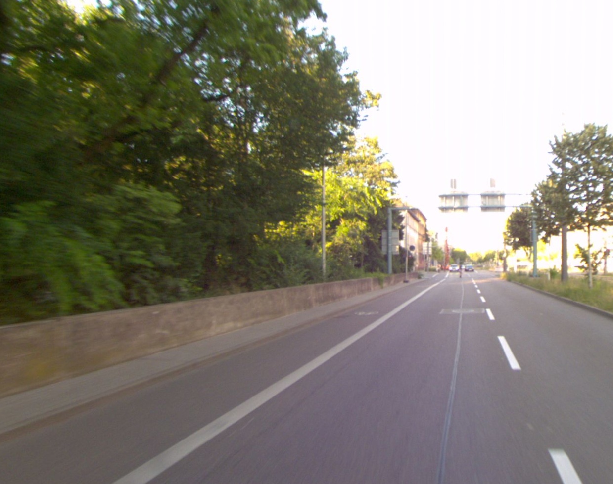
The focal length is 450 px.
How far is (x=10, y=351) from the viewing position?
20.6 ft

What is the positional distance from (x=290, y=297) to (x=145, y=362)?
622 centimetres

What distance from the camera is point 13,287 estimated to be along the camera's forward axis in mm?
7108

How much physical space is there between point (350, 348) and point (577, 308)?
351 inches

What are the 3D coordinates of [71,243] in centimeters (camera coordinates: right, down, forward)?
(-385, 7, 916)

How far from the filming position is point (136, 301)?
1000 cm

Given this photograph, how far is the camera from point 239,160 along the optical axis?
50.5 feet

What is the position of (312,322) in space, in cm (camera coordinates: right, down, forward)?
(32, 232, 1320)

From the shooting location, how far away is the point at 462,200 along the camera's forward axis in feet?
107

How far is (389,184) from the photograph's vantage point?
3225 cm

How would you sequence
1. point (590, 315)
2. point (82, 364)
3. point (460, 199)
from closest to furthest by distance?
point (82, 364) < point (590, 315) < point (460, 199)

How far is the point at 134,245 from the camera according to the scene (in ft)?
35.6

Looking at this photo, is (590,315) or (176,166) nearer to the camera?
(590,315)

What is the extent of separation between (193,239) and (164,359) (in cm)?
483

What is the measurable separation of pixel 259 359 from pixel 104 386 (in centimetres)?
261

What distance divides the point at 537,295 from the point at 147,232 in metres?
16.9

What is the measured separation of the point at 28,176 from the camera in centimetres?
753

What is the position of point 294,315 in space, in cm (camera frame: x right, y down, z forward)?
(-18, 228, 1436)

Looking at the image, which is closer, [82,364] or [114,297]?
[82,364]

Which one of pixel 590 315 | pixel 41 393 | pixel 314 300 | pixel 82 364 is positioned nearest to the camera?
pixel 41 393

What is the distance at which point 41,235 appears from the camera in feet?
25.2

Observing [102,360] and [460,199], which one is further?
[460,199]

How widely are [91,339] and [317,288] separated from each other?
972 cm
